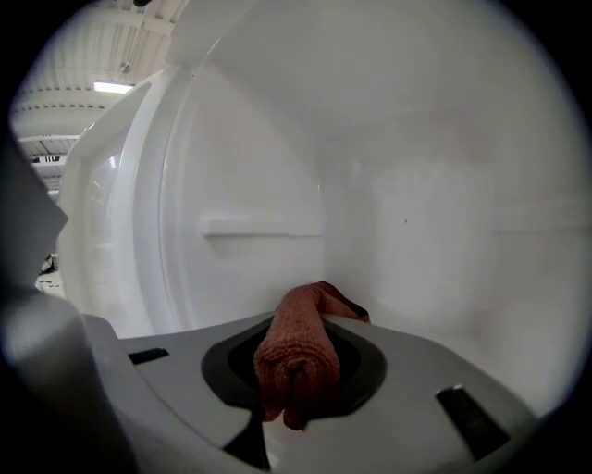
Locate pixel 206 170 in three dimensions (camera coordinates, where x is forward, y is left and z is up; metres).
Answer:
(0.077, 0.059, 0.043)

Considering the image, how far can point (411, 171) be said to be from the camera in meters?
0.116

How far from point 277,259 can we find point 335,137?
6.81 inches

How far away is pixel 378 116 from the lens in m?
0.122

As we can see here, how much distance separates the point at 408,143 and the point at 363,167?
0.058m

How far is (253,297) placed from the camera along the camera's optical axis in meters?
0.104

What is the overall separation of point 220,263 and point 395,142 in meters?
0.207

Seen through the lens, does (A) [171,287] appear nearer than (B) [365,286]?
Yes

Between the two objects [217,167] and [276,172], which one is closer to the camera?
[217,167]

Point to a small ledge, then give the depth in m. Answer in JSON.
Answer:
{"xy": [264, 226], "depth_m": 0.114}

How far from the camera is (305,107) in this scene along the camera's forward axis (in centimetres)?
12.4

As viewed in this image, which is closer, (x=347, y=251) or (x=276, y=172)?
(x=276, y=172)

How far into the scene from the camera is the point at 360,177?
5.89 inches

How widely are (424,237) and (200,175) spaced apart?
0.198 meters

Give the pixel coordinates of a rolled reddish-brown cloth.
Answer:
(297,357)

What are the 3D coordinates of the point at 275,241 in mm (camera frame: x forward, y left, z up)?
(123, 19, -4)

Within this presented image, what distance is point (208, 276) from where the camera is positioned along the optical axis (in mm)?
78

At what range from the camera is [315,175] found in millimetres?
171

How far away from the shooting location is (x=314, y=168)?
0.169m
